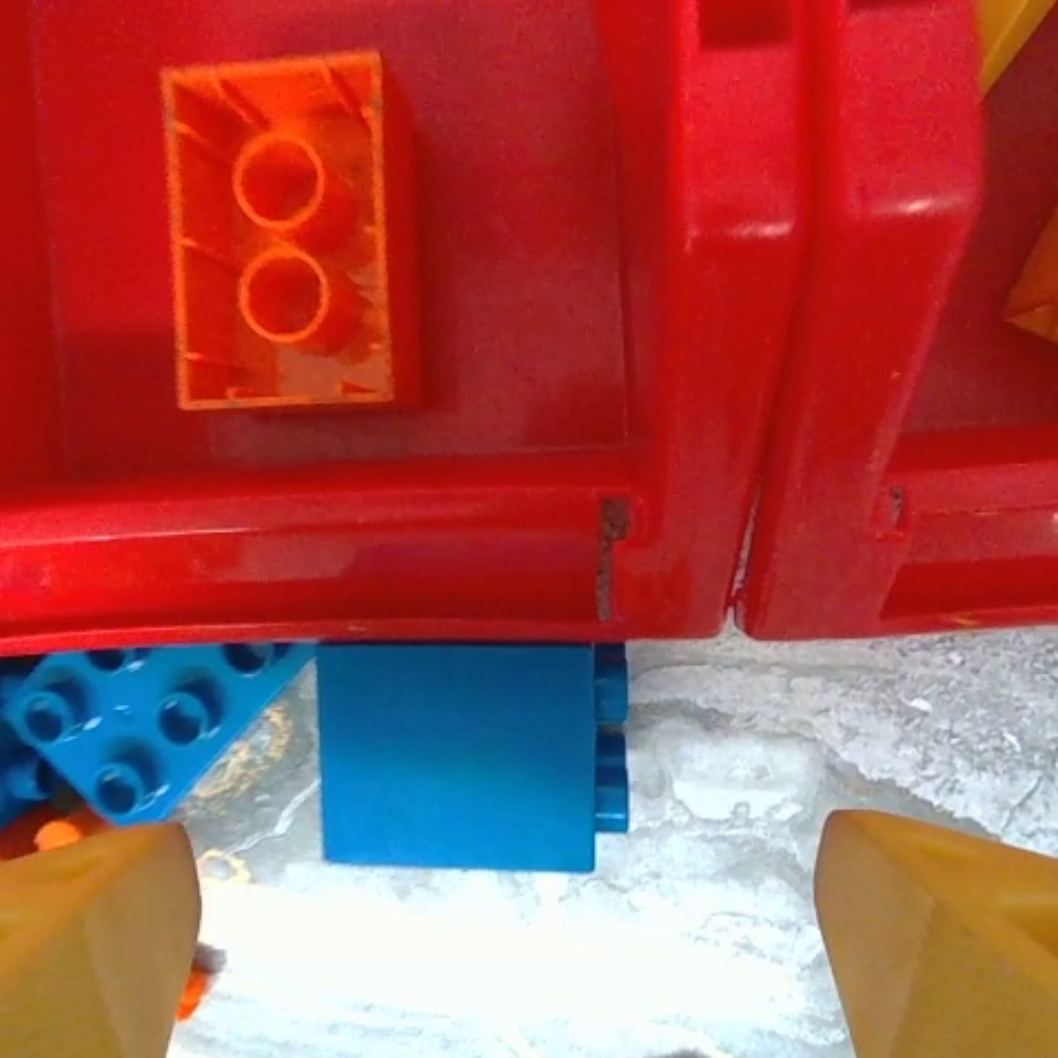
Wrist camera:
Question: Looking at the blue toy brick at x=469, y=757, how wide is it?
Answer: 3.1 cm.

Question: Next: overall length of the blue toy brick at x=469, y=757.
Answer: 4.4 cm.

